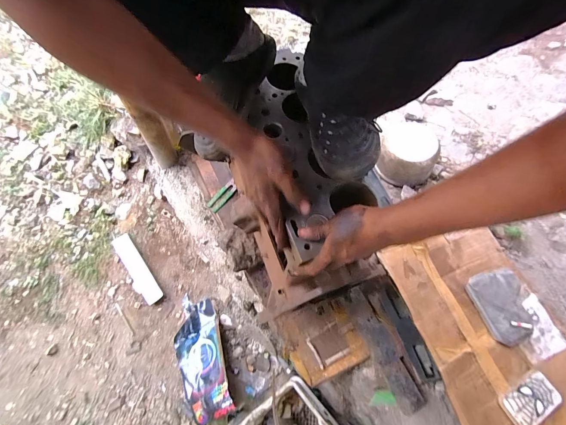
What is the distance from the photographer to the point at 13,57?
66.15 inches

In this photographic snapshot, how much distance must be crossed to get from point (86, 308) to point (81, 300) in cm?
4.8

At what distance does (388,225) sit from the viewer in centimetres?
32.5

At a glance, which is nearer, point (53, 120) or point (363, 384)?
point (363, 384)

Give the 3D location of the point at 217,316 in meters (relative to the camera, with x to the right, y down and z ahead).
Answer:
(-0.295, 0.464, 1.256)

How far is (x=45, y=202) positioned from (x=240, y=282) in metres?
1.211

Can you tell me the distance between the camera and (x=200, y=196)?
1.039m

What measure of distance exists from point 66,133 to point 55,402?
130.6 cm

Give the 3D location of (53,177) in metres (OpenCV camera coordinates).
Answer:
(-1.210, -0.186, 1.458)

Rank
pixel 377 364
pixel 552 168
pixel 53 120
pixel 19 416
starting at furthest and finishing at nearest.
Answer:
pixel 53 120 > pixel 19 416 > pixel 377 364 > pixel 552 168

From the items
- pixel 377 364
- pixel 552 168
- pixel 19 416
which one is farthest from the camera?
pixel 19 416

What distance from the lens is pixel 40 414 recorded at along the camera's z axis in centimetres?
110.7

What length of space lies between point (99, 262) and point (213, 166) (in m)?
0.796

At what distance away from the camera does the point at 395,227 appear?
0.317 meters

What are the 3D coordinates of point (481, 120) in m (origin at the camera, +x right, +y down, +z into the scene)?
(0.822, -0.382, 1.171)

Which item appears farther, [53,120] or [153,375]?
[53,120]

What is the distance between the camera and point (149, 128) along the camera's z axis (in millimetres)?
857

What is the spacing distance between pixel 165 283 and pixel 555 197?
1385 mm

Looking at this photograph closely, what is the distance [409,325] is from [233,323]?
0.767m

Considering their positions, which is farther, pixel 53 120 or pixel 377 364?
pixel 53 120

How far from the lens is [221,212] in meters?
1.005

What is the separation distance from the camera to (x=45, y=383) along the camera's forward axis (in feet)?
3.773

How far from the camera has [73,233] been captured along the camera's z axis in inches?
54.21
